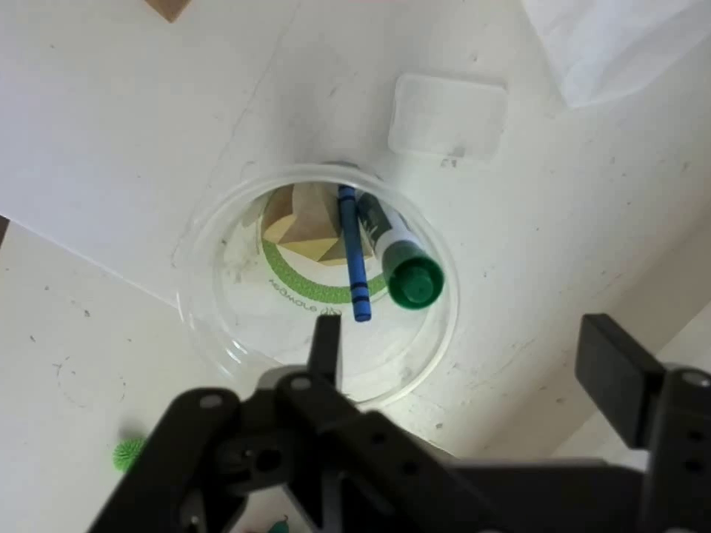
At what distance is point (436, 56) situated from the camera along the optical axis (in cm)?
25.6

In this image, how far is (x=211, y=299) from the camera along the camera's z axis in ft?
1.033

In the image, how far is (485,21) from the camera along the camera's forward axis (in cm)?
24.8

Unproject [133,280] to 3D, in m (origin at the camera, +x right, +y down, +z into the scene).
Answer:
(-0.126, 0.008, 0.310)

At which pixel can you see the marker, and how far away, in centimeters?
(404,260), 17.2 centimeters

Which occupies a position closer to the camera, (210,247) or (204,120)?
(204,120)

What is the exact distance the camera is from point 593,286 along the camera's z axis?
307 millimetres

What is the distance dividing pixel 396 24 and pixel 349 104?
1.65 inches

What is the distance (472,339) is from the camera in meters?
0.324

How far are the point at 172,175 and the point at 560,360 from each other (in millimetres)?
248

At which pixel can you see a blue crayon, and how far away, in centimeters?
(355, 252), 24.8 centimeters

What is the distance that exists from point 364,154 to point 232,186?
7.1cm

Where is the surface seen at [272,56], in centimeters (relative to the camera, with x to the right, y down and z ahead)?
(-3.9, -9.9, 25.8)

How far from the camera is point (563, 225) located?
0.955ft

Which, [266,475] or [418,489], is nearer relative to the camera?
[418,489]

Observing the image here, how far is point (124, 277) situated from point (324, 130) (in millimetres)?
142

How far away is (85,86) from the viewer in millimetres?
267

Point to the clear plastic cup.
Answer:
[195,297]

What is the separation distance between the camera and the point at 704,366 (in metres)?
0.255

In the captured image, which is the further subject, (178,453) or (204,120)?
(204,120)
